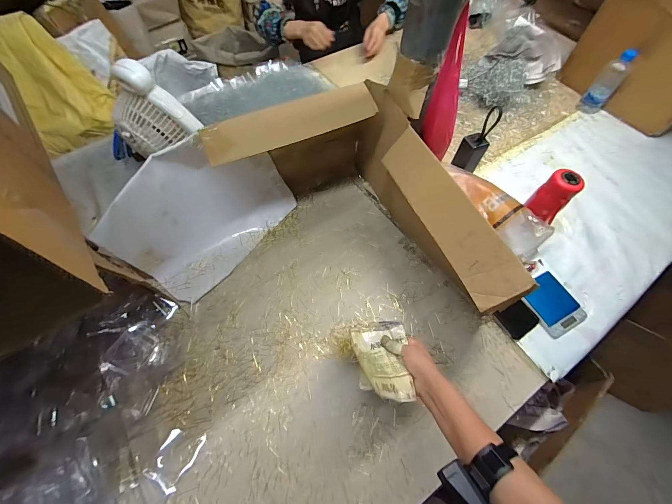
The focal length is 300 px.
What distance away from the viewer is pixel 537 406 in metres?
0.96

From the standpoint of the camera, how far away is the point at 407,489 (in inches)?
20.52

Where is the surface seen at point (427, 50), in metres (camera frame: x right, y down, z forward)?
(0.159, -0.351, 0.518)

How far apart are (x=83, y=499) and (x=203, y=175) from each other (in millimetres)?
616

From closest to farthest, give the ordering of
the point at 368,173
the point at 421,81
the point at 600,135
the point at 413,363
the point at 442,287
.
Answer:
the point at 413,363
the point at 421,81
the point at 442,287
the point at 368,173
the point at 600,135

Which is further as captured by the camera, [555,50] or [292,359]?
[555,50]

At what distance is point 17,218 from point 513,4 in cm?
181.5

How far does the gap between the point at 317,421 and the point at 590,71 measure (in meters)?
1.39

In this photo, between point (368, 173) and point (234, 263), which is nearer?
point (234, 263)

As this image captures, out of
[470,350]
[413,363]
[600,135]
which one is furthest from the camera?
[600,135]

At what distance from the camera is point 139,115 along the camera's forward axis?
0.67m

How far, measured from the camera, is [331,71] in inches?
48.40

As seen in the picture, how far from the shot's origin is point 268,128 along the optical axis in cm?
60.3

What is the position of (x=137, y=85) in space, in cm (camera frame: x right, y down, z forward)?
(-41.6, -35.0, 62.6)

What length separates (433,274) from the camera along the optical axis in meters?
0.72

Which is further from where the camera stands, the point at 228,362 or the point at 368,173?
the point at 368,173

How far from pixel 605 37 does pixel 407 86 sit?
0.90 metres

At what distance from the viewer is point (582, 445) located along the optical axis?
4.020 ft

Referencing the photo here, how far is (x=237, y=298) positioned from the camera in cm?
67.9

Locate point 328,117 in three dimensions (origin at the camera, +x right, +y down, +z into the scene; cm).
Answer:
(-1.5, -28.0, 61.8)

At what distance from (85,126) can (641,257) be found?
1702 millimetres

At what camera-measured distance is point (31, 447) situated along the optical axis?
46.6cm

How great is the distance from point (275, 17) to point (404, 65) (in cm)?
82.4
